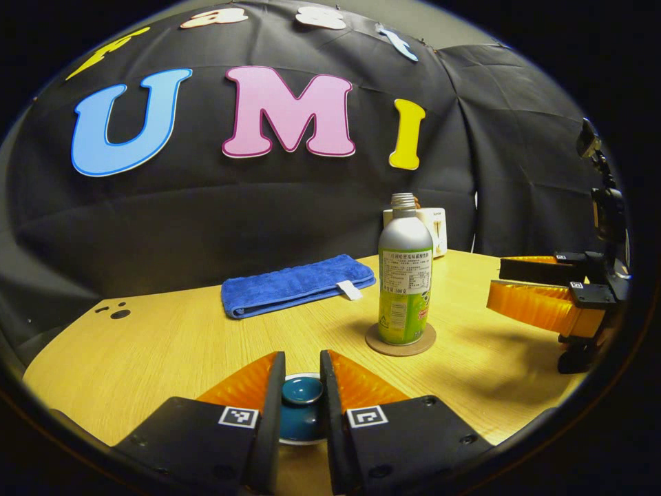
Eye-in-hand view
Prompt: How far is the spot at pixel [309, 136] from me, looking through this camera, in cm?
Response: The depth is 49.9 cm.

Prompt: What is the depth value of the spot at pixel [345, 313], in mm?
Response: Somewhere near 356 mm.

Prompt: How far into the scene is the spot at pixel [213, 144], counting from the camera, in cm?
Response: About 39.5 cm.

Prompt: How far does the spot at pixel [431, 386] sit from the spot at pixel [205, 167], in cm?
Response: Roughly 57.6 cm in a straight line.

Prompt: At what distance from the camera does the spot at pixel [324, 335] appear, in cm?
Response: It's about 29.1 cm away.

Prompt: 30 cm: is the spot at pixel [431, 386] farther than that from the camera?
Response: Nope.

